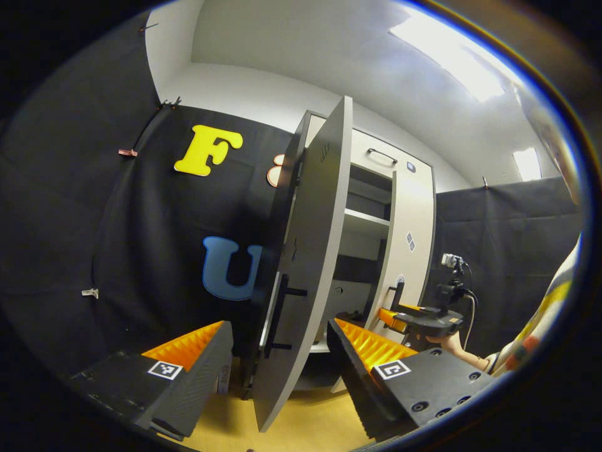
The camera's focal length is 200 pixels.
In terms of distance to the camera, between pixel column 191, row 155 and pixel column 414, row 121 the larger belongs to pixel column 414, row 121.
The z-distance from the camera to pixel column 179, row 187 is 0.747 metres.
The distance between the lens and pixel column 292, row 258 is 0.367 metres.
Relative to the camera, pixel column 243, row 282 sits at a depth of 0.828 metres.
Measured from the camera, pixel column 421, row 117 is 1.529 metres away.
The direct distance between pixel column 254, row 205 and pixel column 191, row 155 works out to 0.412 metres.
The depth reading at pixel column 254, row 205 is 0.889 metres.
